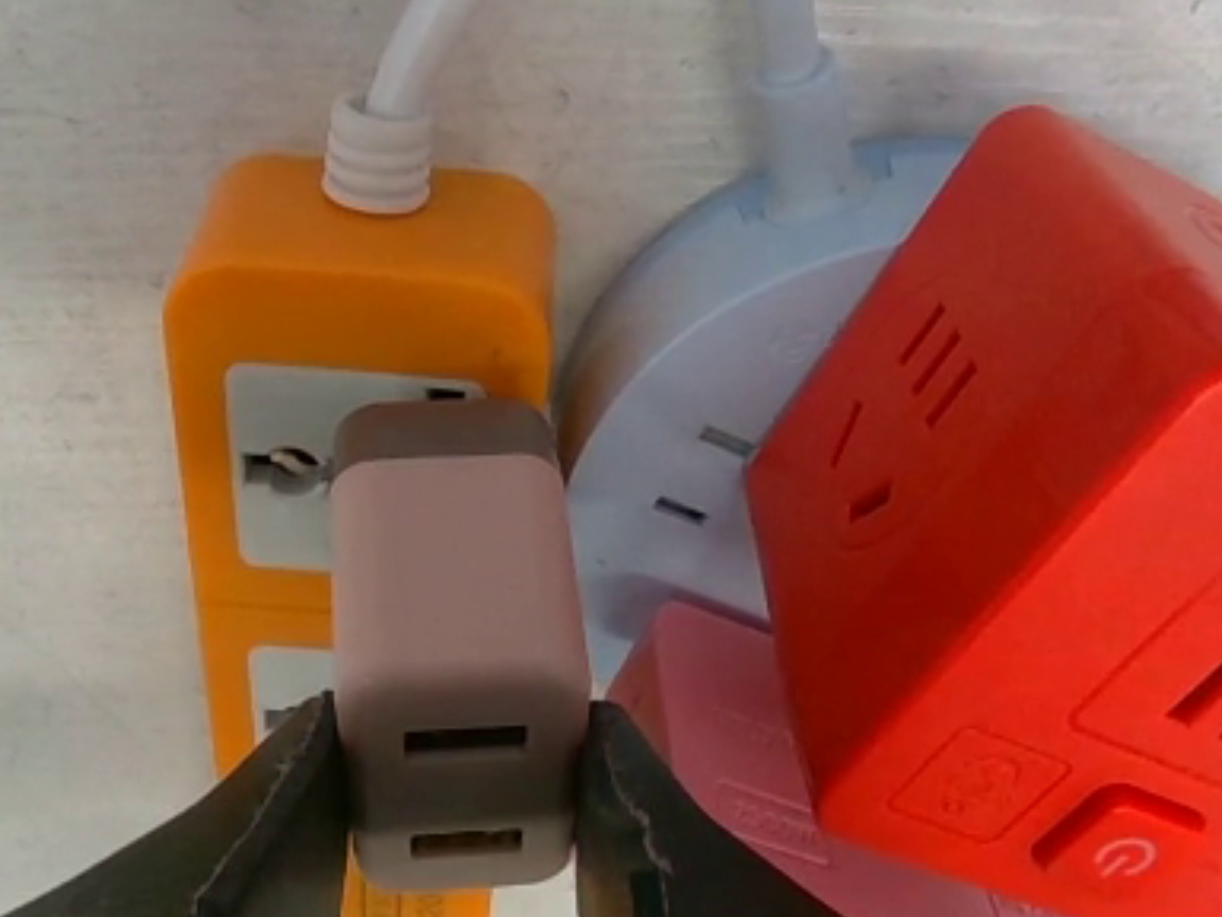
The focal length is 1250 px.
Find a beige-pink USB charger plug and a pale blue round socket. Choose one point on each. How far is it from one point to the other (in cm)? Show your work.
Beige-pink USB charger plug: at (443, 606), depth ≈ 12.7 cm
Pale blue round socket: at (692, 386), depth ≈ 16.0 cm
Offset across the image ≈ 4.1 cm
Depth offset = 16.0 - 12.7 = 3.3 cm
Straight-line distance = sqrt(offset across the image^2 + depth offset^2) = sqrt(4.1^2 + 3.3^2) = 5.3 cm
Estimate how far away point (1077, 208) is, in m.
0.116
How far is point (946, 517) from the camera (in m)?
0.117
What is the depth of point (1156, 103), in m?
0.162
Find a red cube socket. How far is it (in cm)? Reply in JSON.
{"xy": [1128, 577], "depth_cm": 10.3}
